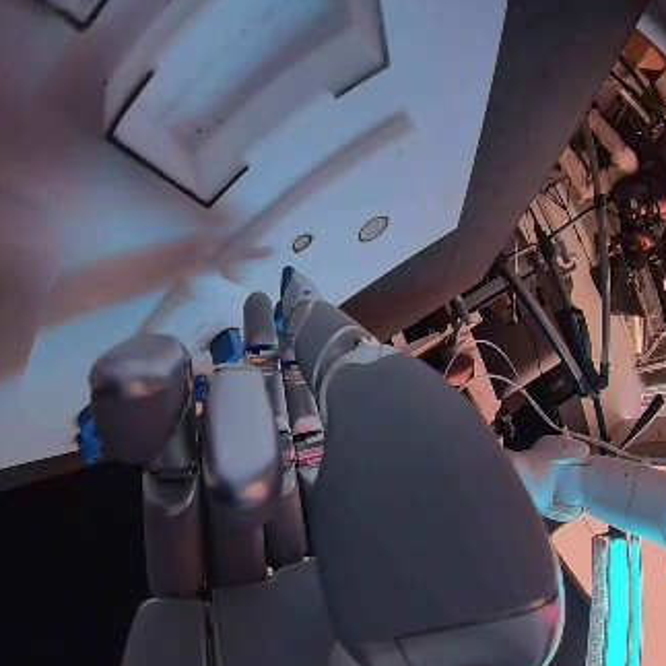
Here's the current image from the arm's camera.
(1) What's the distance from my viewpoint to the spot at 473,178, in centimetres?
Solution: Maybe 19.4cm.
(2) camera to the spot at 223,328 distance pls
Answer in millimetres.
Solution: It's 188mm away.
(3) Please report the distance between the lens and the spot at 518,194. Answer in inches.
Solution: Depth: 10.3in.
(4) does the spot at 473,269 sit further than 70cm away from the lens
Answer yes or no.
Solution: No
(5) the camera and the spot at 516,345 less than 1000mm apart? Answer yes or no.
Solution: No
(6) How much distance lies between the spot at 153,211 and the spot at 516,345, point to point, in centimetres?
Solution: I get 165.9cm.
